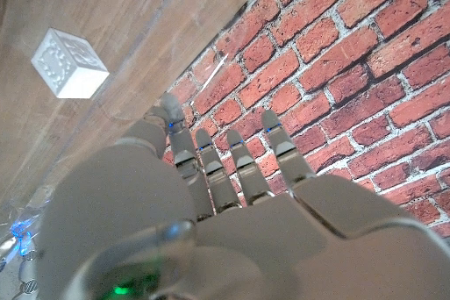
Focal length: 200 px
How wide does the hand have to open to take the small translucent white cube-shaped block?
Options: 13.5 cm | 7.0 cm | 3.6 cm | 25.9 cm
7.0 cm
